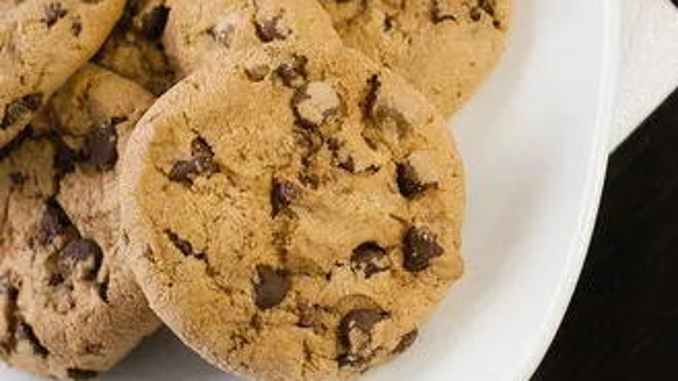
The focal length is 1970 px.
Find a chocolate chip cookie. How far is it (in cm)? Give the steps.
Position in the image: (295, 215)
Opposite edges: (126, 157), (460, 268)
Apparent size = √((460 − 126)² + (268 − 157)²) = 352 px
True size ≈ 6.3 cm
Distance = focal length × true size ÷ apparent size = 1970 × 6.3 ÷ 352 = 35.3 cm
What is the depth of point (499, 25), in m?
0.377
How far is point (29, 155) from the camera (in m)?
0.378
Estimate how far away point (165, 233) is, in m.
0.347
